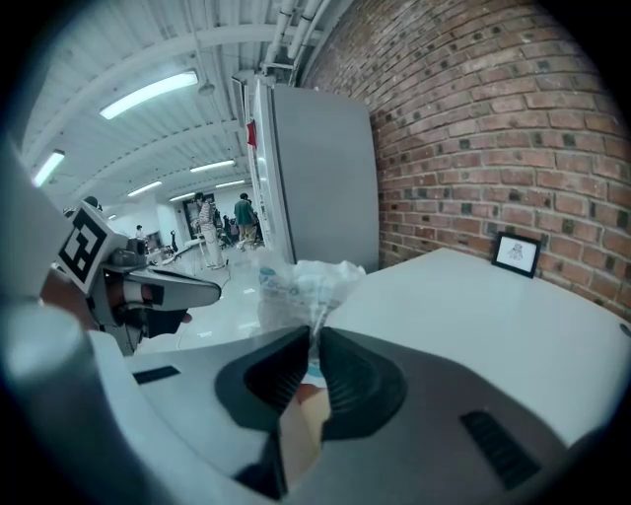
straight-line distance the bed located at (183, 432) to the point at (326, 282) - not found
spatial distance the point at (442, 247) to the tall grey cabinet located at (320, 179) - 60 cm
